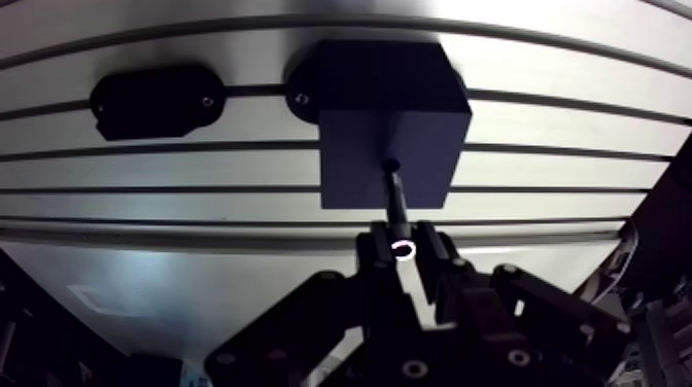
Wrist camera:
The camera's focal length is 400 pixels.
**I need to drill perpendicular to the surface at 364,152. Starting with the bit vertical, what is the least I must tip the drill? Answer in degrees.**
1

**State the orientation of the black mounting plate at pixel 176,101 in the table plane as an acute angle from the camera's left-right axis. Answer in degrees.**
3

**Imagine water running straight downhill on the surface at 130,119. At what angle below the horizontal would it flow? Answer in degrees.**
28

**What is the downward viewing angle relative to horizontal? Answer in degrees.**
40

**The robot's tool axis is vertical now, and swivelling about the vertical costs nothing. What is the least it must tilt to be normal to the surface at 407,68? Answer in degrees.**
89

